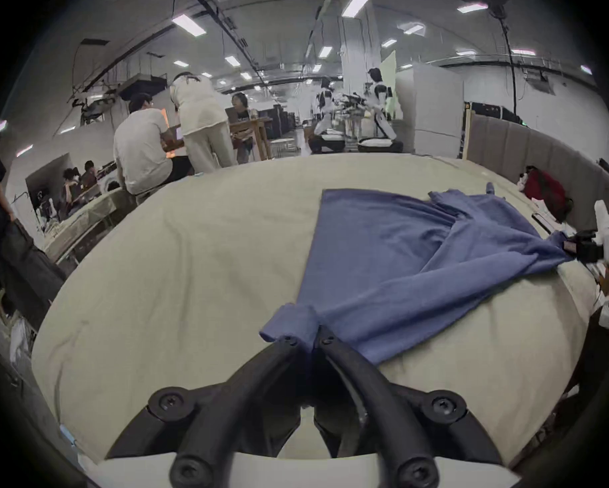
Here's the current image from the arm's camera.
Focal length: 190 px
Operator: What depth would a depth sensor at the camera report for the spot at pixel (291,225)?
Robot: around 34.6 cm
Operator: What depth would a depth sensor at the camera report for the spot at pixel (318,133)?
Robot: around 324.5 cm
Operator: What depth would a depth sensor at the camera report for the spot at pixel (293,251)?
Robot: around 28.4 cm
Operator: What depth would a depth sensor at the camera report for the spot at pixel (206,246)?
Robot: around 32.0 cm
